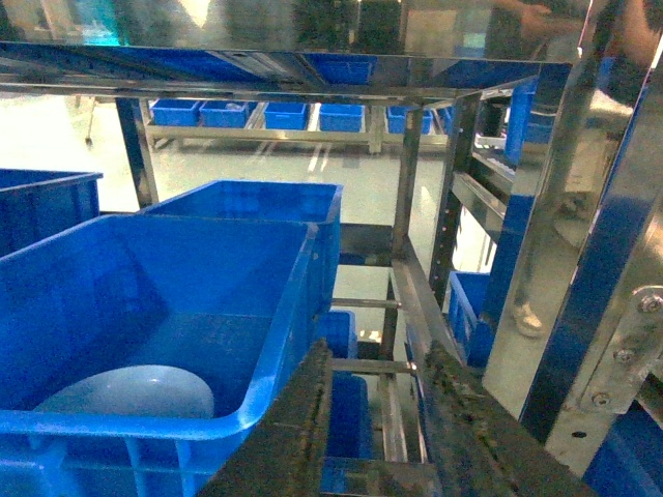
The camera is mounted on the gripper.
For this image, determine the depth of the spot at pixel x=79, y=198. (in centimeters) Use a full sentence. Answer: The photo places the spot at pixel x=79, y=198 at a depth of 101.9 cm.
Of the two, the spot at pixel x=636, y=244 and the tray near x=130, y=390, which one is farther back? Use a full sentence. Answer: Comparing how far the spot at pixel x=636, y=244 and the tray near x=130, y=390 are from the camera, the farther is the tray near x=130, y=390.
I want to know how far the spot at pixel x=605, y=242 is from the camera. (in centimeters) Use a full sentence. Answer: The spot at pixel x=605, y=242 appears at a camera distance of 26.4 cm.
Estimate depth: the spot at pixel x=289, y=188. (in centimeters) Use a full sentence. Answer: The photo places the spot at pixel x=289, y=188 at a depth of 107.6 cm.
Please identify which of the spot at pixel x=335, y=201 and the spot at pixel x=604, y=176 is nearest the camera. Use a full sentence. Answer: Looking at the spot at pixel x=335, y=201 and the spot at pixel x=604, y=176, what sits nearer the lens is the spot at pixel x=604, y=176.
